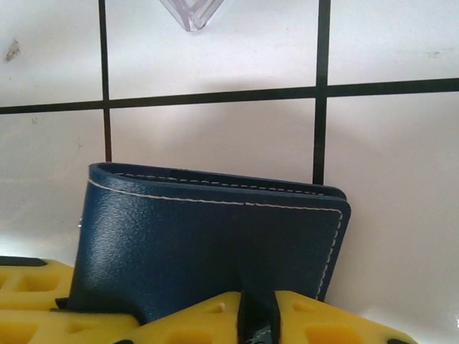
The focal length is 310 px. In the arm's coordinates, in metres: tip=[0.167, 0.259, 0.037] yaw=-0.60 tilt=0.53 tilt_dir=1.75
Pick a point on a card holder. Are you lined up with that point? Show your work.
Card holder: pixel (198, 237)
Spot straight below the gripper: (260, 307)
Gap right in the picture: about -0.011 m
Gap up in the picture: about 0.024 m
Picture right, in the arm's axes = (cos(yaw), sin(yaw)) = (cos(-0.60), sin(-0.60)) = (0.825, -0.565)
Picture up, in the arm's axes = (-sin(yaw), cos(yaw)) = (0.565, 0.825)
Move = gap right * picture right + gap up * picture up = -0.011 * (0.825, -0.565) + 0.024 * (0.565, 0.825) = (0.004, 0.026) m
Target = tip + move = (0.167, 0.259) + (0.004, 0.026) = (0.171, 0.285) m
Length of the move = sqrt(0.004^2 + 0.026^2) = 0.026 m
Lined up (within 0.02 m)? 0.026 >= 0.02, so no
